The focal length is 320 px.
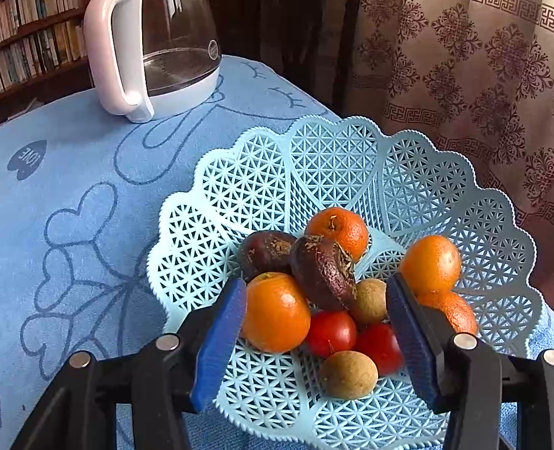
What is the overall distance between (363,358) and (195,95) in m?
0.323

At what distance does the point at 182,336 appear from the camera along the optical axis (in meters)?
0.084

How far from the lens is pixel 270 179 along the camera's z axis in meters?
0.223

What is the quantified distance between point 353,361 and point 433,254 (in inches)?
3.11

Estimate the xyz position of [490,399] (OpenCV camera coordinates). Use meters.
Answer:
(0.044, 0.039, 0.049)

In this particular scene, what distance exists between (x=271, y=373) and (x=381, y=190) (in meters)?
0.153

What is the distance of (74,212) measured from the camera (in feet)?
0.760

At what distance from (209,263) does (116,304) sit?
2.85 inches

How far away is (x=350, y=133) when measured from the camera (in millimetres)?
225

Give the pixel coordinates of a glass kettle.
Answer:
[160, 31]

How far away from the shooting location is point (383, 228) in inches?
8.81

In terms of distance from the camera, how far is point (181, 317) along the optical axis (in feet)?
0.459

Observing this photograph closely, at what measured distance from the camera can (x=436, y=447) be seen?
0.122 meters

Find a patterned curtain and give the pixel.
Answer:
[525,56]

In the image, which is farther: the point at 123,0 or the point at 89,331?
the point at 123,0

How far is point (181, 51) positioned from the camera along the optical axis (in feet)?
0.988

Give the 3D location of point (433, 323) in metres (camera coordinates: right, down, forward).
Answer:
(0.044, 0.029, 0.081)

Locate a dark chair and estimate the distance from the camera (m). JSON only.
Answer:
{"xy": [309, 15], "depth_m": 0.880}

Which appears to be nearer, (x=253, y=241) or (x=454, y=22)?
(x=253, y=241)

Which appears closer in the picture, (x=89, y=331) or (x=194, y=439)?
(x=194, y=439)

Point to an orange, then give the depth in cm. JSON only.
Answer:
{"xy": [276, 313], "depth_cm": 14.3}

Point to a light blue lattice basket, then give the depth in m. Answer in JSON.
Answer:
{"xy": [335, 164], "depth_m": 0.233}
